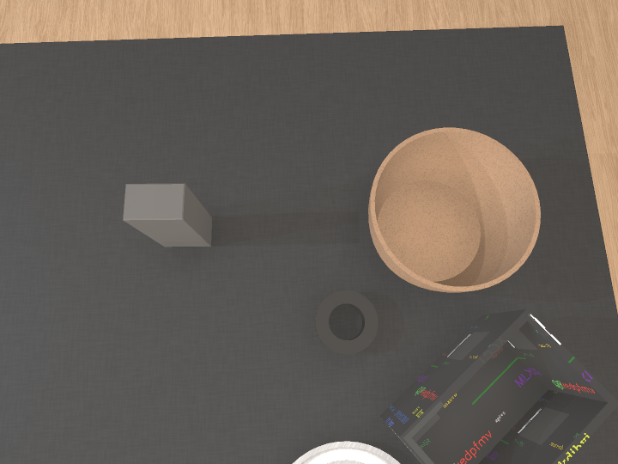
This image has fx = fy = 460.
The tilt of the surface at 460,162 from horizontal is 80 degrees.
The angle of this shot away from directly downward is 13 degrees.
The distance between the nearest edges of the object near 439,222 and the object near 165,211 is 14.1 cm.
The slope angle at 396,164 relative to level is 82 degrees.
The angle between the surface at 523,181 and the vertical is 4 degrees.
